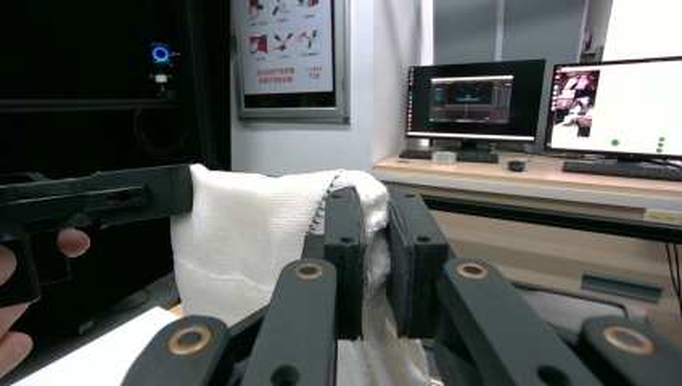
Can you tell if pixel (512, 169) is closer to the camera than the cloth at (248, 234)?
Nope
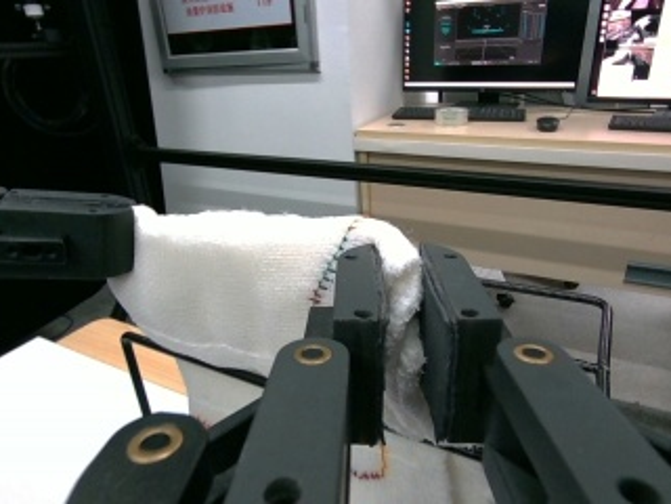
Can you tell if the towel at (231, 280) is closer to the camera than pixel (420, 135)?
Yep
